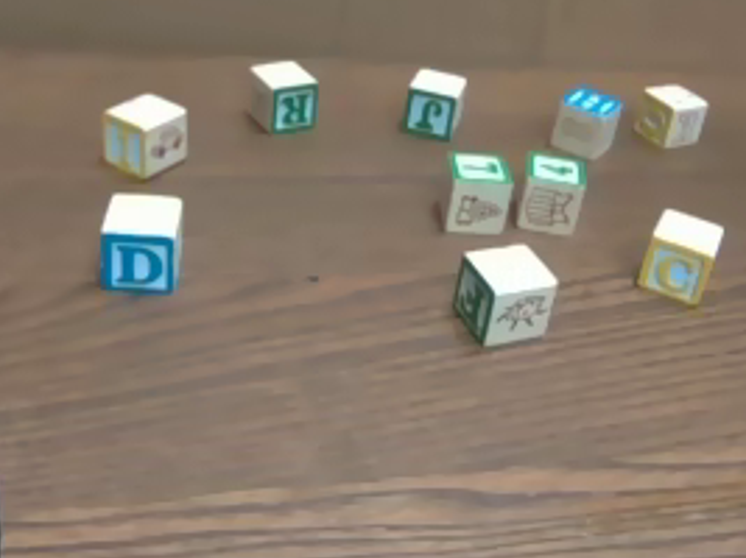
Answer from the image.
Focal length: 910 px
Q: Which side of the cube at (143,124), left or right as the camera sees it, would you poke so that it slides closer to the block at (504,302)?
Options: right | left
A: left
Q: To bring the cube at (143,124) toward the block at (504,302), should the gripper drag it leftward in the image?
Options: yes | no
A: no
